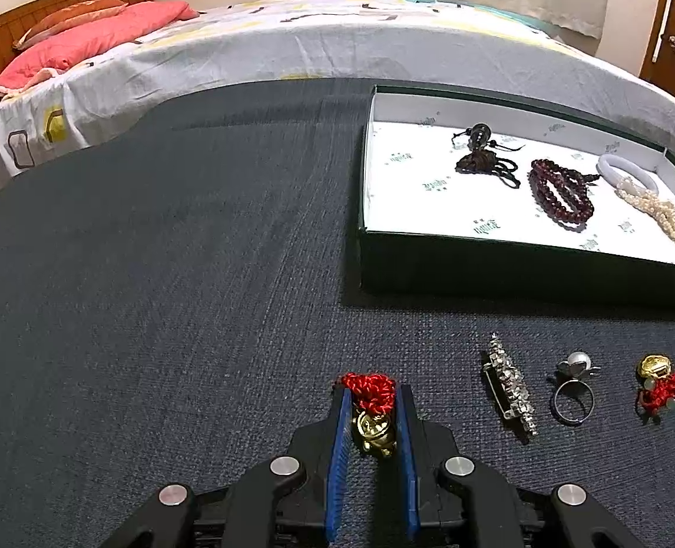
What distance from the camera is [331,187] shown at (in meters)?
0.227

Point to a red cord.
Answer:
[370, 391]

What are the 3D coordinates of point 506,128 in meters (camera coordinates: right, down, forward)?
(0.150, -0.137, 0.287)

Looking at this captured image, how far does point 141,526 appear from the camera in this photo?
0.160ft

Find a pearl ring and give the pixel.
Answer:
[574, 390]

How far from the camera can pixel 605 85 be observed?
1.300ft

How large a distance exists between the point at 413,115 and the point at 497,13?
1652 millimetres

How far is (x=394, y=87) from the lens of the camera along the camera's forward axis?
0.928ft

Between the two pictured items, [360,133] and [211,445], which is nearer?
[211,445]

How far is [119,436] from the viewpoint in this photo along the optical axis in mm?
116

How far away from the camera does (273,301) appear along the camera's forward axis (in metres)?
0.162

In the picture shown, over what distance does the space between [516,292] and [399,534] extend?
4.59 inches

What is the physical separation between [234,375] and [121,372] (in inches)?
2.20

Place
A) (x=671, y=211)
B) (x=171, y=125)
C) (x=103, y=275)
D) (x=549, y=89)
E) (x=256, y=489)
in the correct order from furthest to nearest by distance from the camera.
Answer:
(x=549, y=89), (x=171, y=125), (x=671, y=211), (x=103, y=275), (x=256, y=489)

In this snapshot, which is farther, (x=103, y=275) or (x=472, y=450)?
(x=103, y=275)

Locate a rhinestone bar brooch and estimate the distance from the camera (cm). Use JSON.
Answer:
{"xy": [512, 393], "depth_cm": 11.8}

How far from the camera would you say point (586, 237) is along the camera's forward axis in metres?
0.191

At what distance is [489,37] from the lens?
41.3 cm

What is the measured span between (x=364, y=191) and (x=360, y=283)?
4.5 centimetres

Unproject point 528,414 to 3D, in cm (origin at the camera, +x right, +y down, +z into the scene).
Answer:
(7.0, 5.1, 11.3)

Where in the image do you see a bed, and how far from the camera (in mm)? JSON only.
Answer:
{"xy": [315, 40], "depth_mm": 458}
